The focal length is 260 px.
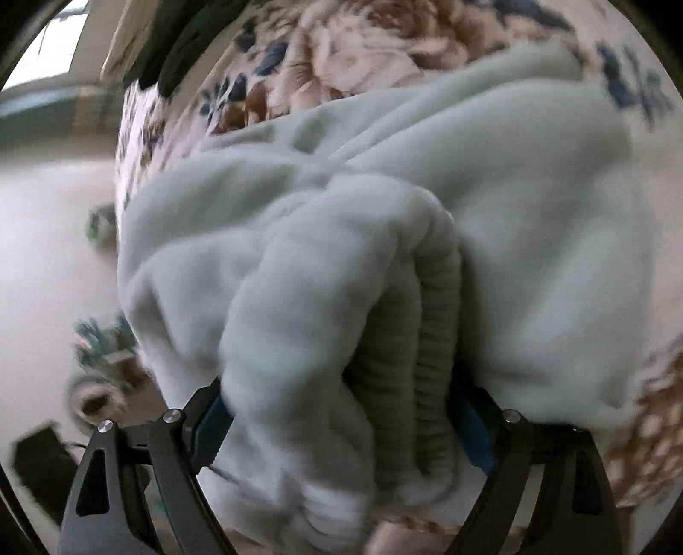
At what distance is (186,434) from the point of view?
0.204 ft

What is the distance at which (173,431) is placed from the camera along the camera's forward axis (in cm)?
6.0

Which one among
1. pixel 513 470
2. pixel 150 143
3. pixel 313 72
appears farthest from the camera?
pixel 150 143

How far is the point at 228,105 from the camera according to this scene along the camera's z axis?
0.193 m

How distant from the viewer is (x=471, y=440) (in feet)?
0.233

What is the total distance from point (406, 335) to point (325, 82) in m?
0.164

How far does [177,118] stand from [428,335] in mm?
393

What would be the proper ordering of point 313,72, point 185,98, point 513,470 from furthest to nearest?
1. point 185,98
2. point 313,72
3. point 513,470

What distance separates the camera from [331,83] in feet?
0.437

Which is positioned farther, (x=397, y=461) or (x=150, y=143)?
(x=150, y=143)

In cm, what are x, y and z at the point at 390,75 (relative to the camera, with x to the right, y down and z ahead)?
(2.9, -12.2, 11.2)

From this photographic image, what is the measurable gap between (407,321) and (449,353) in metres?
0.026

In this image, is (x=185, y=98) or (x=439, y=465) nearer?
(x=439, y=465)

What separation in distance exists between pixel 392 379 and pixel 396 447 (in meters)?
0.030

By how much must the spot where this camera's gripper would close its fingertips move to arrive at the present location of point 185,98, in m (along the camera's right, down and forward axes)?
(-0.206, -0.290, 0.108)

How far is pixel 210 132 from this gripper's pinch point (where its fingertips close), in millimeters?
253

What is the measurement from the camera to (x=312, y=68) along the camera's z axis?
0.138 meters

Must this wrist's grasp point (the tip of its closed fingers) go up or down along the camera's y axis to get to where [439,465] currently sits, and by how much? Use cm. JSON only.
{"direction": "down", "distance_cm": 3.6}

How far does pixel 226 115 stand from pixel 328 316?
245 mm

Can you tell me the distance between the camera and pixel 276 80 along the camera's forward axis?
0.157 meters

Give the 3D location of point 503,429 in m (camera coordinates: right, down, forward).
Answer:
(0.051, 0.043, 0.062)

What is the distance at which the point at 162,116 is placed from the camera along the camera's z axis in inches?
11.09

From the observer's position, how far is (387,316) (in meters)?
0.074

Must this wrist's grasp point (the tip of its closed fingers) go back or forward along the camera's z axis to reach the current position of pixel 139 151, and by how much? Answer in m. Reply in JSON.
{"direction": "forward", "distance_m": 0.224}

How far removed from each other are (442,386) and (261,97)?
0.235m

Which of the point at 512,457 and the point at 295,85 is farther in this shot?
the point at 295,85

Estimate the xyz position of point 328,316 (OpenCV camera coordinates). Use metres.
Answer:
(-0.003, 0.006, 0.061)
